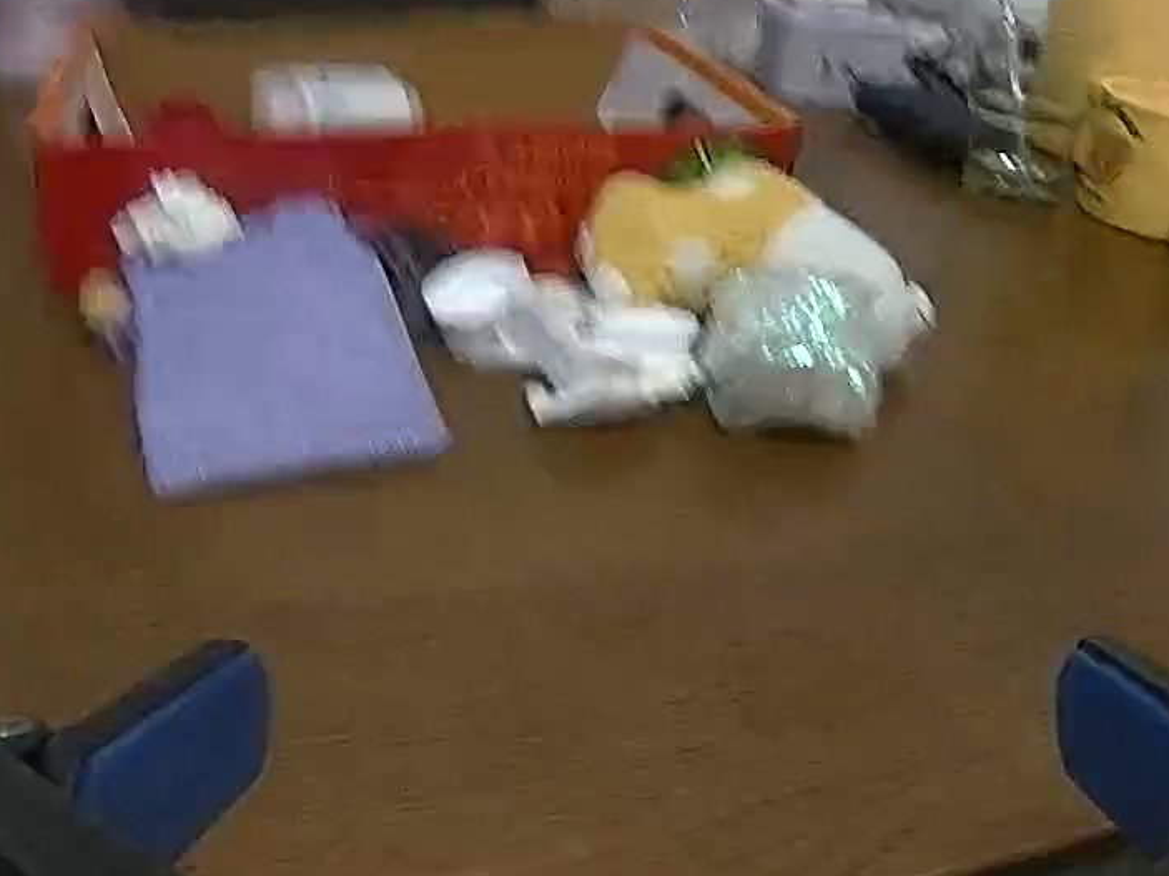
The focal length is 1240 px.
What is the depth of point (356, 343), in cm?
41.9
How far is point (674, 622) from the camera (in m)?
0.338
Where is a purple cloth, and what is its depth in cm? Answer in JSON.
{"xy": [275, 366], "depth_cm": 40.5}
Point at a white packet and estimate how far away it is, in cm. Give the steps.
Position in the image: (335, 98)
Opposite edges: (251, 100), (417, 97)
Size in pixels = √((417 - 251)² + (100 - 97)²) = 166 px
True size ≈ 8.9 cm
Distance from the camera = focal length · true size / size in pixels = 1240 · 8.9 / 166 = 66.5 cm
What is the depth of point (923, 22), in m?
0.986
